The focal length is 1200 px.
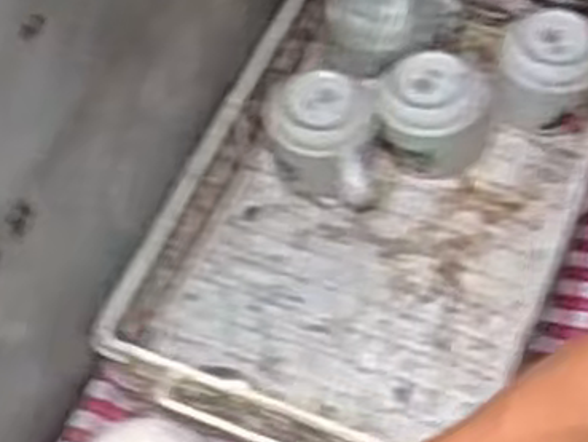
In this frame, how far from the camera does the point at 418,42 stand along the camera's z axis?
0.94 meters

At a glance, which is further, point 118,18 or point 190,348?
point 190,348

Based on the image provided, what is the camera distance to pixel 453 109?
857mm

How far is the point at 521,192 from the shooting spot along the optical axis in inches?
34.74

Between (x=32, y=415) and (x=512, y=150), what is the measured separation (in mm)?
400

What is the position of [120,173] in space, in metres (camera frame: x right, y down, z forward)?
(-0.113, -0.031, 0.782)

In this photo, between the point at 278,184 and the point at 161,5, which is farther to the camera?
the point at 278,184

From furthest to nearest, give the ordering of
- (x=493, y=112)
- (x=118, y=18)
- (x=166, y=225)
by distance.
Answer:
(x=493, y=112) → (x=166, y=225) → (x=118, y=18)

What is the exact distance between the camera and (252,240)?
884 millimetres

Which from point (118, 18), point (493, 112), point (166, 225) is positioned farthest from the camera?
point (493, 112)

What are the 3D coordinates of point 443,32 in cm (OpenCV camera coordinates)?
(12.0, -15.1, 96.1)

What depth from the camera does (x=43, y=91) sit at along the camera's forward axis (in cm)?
66.8

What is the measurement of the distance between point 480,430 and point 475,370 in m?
0.28

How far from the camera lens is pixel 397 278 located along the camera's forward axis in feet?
2.79

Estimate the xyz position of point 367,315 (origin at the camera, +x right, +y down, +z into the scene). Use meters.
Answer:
(0.051, 0.066, 0.838)

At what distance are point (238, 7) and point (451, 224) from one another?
22.3cm

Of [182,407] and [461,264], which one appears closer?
[182,407]

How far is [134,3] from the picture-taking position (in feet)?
2.36

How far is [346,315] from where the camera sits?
2.756 ft

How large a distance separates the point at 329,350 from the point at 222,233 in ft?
0.41

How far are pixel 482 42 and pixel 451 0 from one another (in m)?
0.05

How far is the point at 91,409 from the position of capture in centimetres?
80.8

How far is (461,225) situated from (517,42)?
14.4 centimetres
